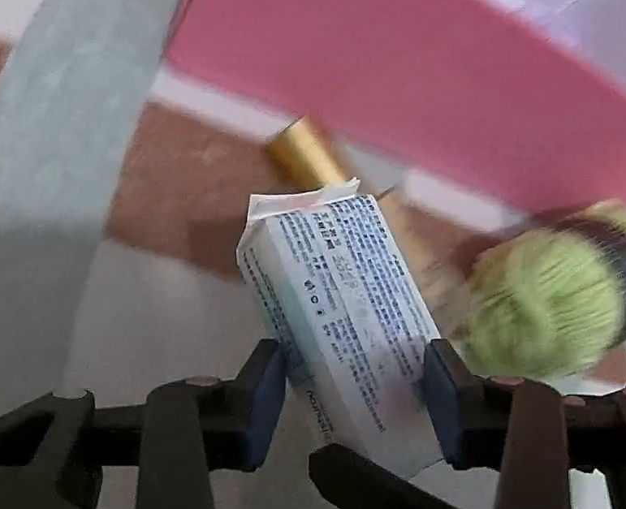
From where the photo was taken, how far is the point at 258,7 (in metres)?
0.213

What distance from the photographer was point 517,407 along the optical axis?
0.093m

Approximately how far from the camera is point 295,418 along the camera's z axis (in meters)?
0.225

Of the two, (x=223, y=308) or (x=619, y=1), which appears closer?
(x=223, y=308)

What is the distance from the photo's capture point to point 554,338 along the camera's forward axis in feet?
0.778

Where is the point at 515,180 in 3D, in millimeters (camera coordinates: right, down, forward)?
(105, -38, 302)

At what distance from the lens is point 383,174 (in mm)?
292

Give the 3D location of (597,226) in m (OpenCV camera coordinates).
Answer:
(0.132, -0.012, 0.260)

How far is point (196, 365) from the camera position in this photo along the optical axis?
21.4 centimetres

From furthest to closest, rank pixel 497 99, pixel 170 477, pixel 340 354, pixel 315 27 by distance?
pixel 497 99 → pixel 315 27 → pixel 340 354 → pixel 170 477

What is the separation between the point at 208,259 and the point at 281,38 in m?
0.090

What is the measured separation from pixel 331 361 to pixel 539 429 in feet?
0.223

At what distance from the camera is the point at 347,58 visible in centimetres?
23.4

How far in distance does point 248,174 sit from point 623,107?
168 millimetres

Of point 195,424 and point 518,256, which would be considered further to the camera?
point 518,256

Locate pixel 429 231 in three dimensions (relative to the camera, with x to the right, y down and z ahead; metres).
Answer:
(0.057, -0.011, 0.294)

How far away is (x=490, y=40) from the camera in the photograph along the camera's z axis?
21.4cm

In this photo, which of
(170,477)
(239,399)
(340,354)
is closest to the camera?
(170,477)

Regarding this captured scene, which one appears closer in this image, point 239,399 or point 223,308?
point 239,399

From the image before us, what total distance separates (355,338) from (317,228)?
0.100 feet

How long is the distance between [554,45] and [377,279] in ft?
0.419

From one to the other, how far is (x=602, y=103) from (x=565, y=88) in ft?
0.071

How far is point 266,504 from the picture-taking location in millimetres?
207
